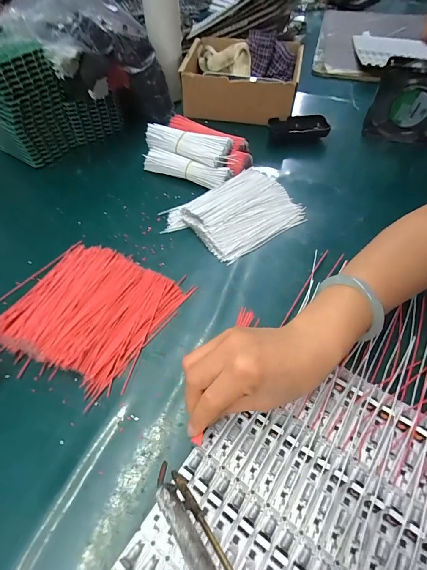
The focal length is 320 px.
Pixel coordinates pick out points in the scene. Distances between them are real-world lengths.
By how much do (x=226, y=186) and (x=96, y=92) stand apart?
0.947 feet

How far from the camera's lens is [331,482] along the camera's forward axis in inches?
11.01

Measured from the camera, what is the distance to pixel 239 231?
449mm

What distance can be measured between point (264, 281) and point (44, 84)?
47.4 centimetres

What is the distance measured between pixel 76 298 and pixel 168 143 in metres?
0.320

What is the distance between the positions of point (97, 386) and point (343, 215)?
0.403 m

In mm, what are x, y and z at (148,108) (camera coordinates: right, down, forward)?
(-131, -353, 629)

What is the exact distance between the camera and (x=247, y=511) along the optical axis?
26.5 centimetres

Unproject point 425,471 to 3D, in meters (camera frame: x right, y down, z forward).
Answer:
(0.181, 0.160, 0.283)

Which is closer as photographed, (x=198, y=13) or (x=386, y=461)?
(x=386, y=461)

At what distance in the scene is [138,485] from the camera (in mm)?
275

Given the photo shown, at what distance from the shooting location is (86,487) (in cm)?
27.2

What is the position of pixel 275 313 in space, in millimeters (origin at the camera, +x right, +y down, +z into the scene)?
(74, 35, 388)

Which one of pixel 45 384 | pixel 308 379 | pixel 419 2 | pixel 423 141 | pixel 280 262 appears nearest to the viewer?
pixel 308 379

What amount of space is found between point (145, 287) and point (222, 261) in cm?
10.9

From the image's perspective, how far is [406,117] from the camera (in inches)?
21.64

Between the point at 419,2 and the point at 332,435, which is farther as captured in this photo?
the point at 419,2

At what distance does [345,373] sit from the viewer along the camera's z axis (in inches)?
13.14

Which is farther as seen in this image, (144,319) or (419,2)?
(419,2)

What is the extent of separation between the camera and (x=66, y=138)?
0.569 m

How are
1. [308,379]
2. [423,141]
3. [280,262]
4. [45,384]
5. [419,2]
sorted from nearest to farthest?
[308,379] → [45,384] → [280,262] → [423,141] → [419,2]

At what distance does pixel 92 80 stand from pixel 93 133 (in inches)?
3.61

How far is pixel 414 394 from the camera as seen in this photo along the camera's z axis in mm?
321
